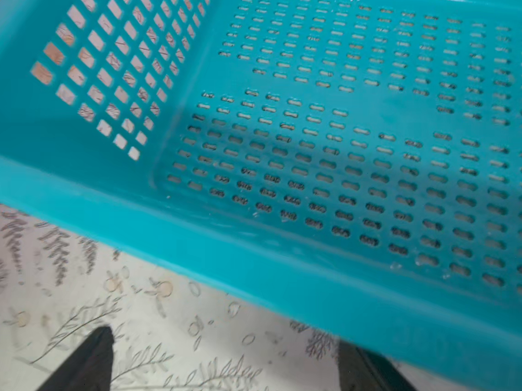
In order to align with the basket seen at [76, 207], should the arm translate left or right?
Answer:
left
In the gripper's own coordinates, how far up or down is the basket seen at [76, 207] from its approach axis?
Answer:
3.8 cm up
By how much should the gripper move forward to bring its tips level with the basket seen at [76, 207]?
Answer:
1.4 cm
